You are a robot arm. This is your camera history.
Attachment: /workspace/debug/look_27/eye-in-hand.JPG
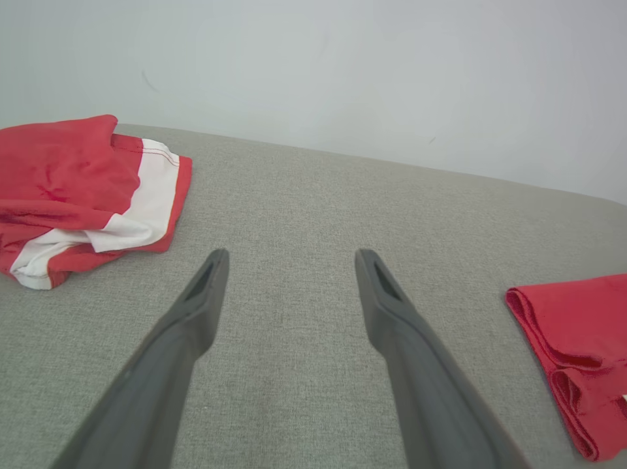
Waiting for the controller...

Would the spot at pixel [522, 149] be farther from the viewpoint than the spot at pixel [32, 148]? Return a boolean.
True
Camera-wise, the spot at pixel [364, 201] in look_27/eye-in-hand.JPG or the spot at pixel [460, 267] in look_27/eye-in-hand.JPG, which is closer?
The spot at pixel [460, 267] in look_27/eye-in-hand.JPG
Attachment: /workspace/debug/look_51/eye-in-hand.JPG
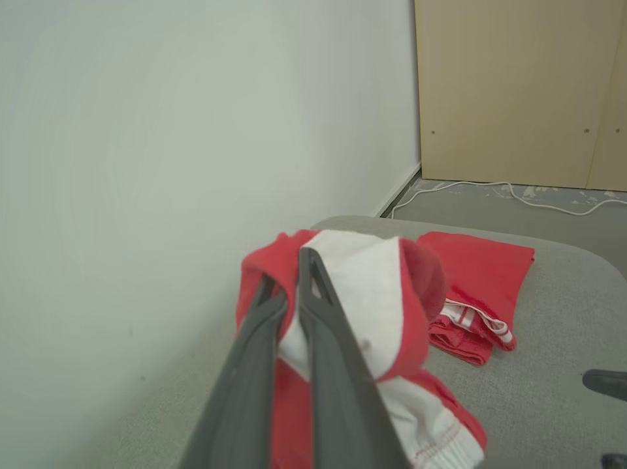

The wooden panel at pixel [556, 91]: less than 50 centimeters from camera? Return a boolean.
False
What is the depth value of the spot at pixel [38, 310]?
37 centimeters
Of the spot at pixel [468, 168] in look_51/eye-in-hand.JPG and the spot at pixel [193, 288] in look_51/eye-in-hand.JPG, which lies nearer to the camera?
The spot at pixel [193, 288] in look_51/eye-in-hand.JPG
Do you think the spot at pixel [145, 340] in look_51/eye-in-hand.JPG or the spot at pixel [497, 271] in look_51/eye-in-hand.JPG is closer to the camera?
The spot at pixel [497, 271] in look_51/eye-in-hand.JPG
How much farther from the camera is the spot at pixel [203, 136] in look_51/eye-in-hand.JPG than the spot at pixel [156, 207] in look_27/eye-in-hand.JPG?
26 centimeters
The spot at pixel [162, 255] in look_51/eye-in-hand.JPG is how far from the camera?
49 centimeters
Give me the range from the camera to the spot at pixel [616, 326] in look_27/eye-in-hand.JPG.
28 centimeters
